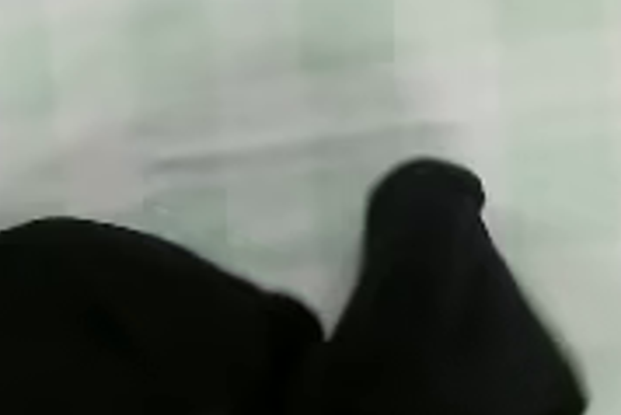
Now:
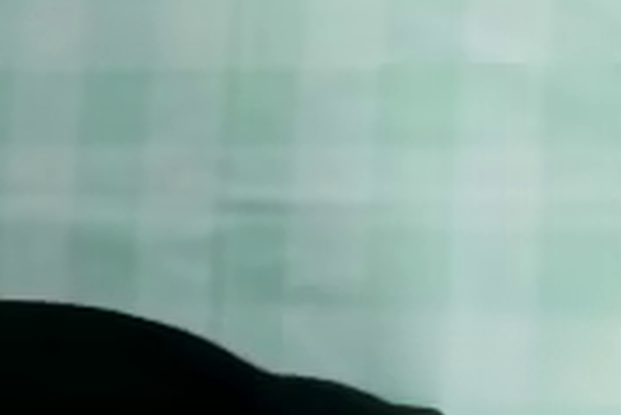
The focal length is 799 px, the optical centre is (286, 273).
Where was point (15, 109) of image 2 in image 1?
out of view
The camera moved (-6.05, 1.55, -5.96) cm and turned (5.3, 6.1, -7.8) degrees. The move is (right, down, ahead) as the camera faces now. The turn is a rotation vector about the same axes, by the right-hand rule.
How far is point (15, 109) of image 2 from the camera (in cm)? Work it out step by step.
Match in image 1: out of view, so can't triangulate
Estimated depth: about 44.5 cm
